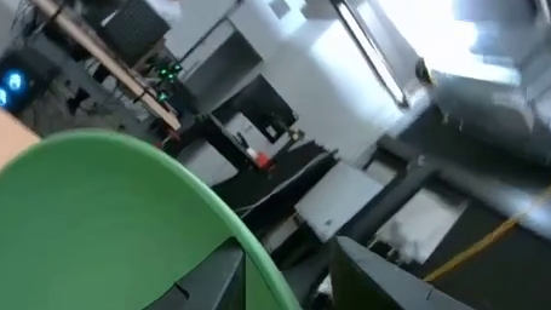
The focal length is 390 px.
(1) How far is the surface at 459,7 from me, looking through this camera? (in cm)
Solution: 293.2 cm
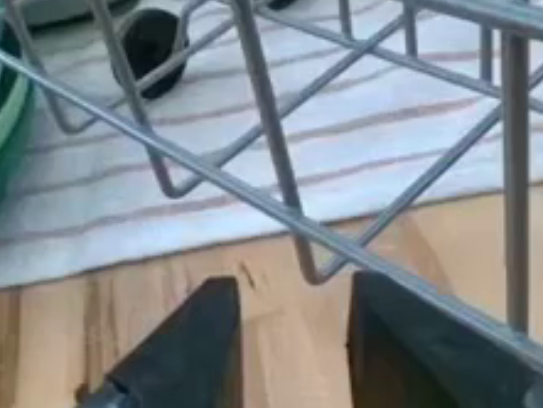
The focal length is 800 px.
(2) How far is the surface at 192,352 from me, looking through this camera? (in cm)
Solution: 7.9 cm
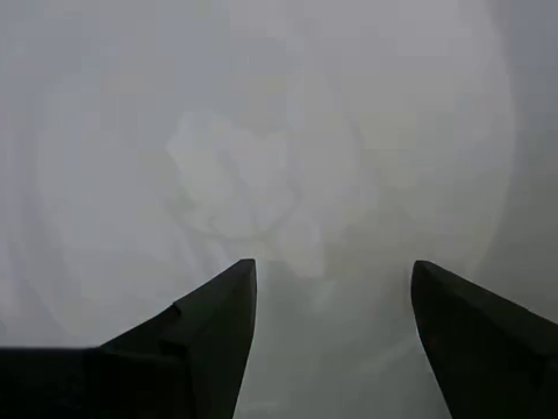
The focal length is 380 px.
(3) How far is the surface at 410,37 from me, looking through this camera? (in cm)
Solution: 13.9 cm
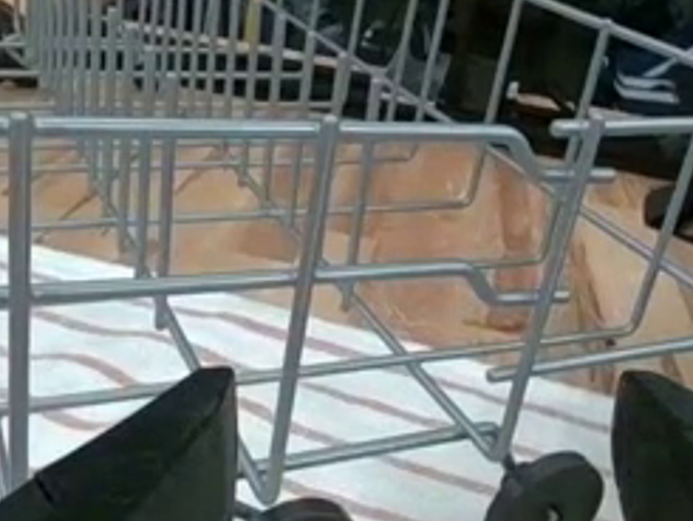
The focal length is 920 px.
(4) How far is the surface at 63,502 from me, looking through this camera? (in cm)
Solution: 7.1 cm
